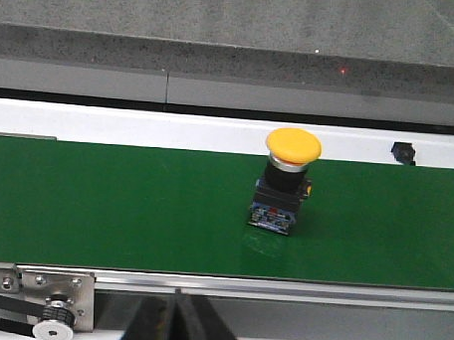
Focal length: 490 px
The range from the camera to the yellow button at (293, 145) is 33.4 centimetres.
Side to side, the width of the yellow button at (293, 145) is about 3.6 centimetres.
